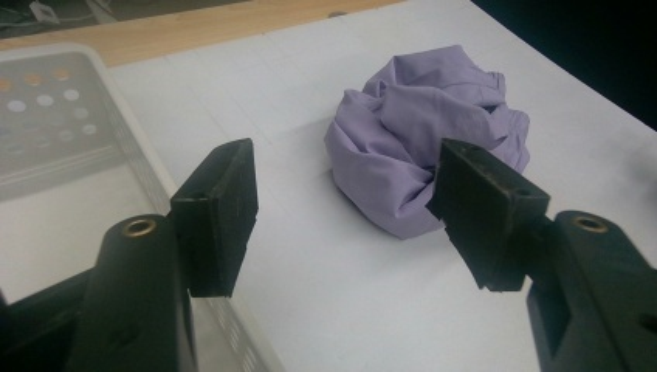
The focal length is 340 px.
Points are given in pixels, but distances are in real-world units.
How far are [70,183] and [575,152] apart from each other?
0.521 metres

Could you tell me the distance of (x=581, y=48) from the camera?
2.130 feet

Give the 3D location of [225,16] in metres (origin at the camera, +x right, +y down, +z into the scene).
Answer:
(-0.136, -0.224, 0.441)

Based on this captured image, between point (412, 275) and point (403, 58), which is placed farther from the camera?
point (403, 58)

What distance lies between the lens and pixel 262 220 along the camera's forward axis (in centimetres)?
26.4

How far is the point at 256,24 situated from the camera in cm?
44.0

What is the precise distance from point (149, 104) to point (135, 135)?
14.2 cm

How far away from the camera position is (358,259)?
264mm

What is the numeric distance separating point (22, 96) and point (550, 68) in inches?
24.78

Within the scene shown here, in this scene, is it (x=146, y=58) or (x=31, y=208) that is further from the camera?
(x=146, y=58)

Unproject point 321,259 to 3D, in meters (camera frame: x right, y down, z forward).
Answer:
(-0.006, 0.056, 0.257)

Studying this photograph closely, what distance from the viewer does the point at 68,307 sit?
0.062 meters

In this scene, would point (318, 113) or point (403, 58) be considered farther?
point (318, 113)

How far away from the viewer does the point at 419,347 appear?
9.26 inches

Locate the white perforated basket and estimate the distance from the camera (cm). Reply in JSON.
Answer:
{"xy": [53, 123], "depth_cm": 23.2}

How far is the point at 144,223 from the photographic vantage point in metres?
0.075

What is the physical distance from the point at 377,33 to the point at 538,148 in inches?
10.07

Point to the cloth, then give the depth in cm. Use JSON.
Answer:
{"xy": [419, 140], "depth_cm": 24.5}

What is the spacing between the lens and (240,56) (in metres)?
0.373
